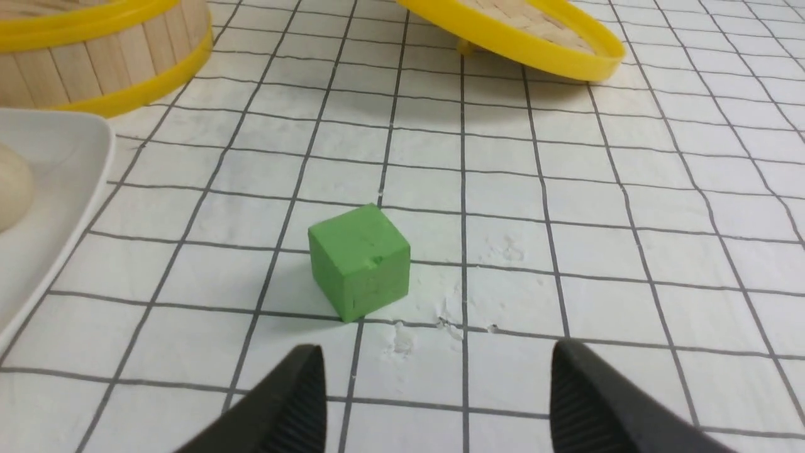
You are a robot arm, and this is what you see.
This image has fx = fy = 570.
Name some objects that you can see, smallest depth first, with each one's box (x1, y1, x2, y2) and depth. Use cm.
1. green cube: [308, 204, 411, 322]; 24.1 cm
2. beige round object: [0, 143, 35, 232]; 27.2 cm
3. white tray: [0, 108, 115, 353]; 31.4 cm
4. yellow wooden basket: [0, 0, 212, 117]; 34.1 cm
5. yellow round lid: [397, 0, 625, 81]; 47.1 cm

